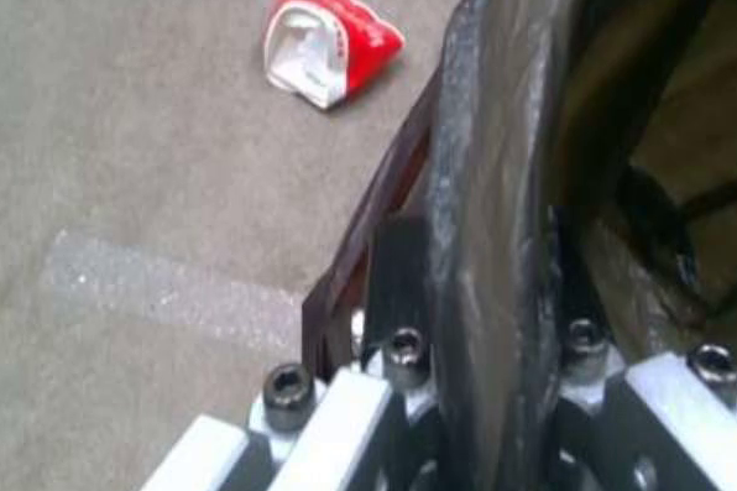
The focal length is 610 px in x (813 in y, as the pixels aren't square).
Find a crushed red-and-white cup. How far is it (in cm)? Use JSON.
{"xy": [329, 43], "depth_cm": 64.5}
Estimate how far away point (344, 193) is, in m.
0.608
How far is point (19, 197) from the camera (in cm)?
53.6
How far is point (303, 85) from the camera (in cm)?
66.3
